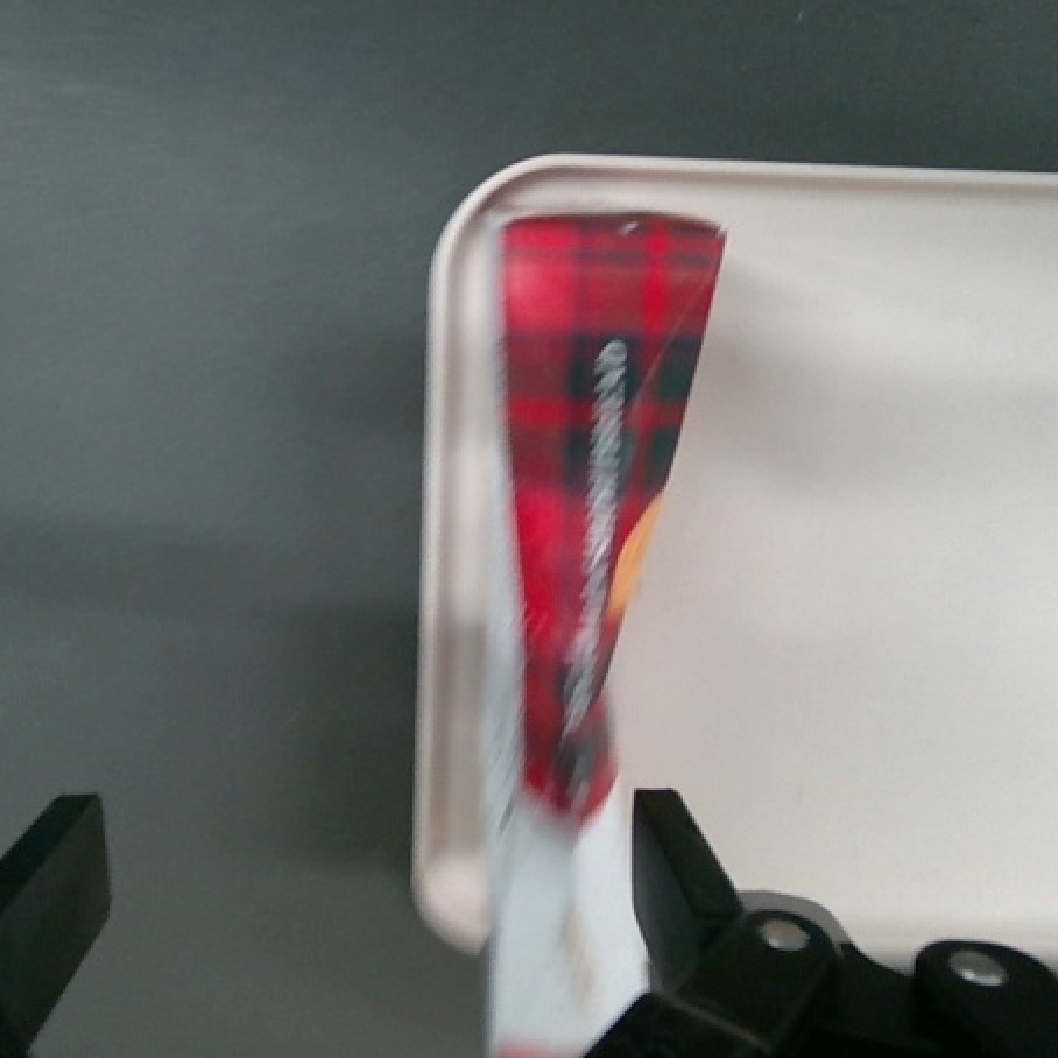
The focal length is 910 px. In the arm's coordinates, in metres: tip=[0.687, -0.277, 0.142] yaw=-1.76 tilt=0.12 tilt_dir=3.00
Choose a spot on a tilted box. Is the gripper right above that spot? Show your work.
Tilted box: pixel (602, 453)
Spot straight below the gripper: (385, 557)
Error right in the picture: about 0.046 m
Error up in the picture: about 0.059 m
Picture right, in the arm's axes = (cos(yaw), sin(yaw)) = (cos(-1.76), sin(-1.76)) = (-0.188, -0.982)
Picture up, in the arm's axes = (-sin(yaw), cos(yaw)) = (0.982, -0.188)
Move = error right * picture right + error up * picture up = 0.046 * (-0.188, -0.982) + 0.059 * (0.982, -0.188) = (0.049, -0.056) m
New position = tip + move = (0.687, -0.277) + (0.049, -0.056) = (0.736, -0.333) m
Distance to move = sqrt(0.049^2 + (-0.056)^2) = 0.074 m
Lined up (within 0.02 m)? 0.074 >= 0.02, so no
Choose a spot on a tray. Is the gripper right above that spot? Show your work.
Tray: pixel (935, 523)
Spot straight below the gripper: (385, 557)
Error right in the picture: about 0.175 m
Error up in the picture: about 0.010 m
Picture right, in the arm's axes = (cos(yaw), sin(yaw)) = (cos(-1.76), sin(-1.76)) = (-0.188, -0.982)
Picture up, in the arm's axes = (-sin(yaw), cos(yaw)) = (0.982, -0.188)
Move = error right * picture right + error up * picture up = 0.175 * (-0.188, -0.982) + 0.010 * (0.982, -0.188) = (-0.023, -0.174) m
New position = tip + move = (0.687, -0.277) + (-0.023, -0.174) = (0.664, -0.451) m
Distance to move = sqrt((-0.023)^2 + (-0.174)^2) = 0.176 m
Lined up (within 0.02 m)? 0.176 >= 0.02, so no
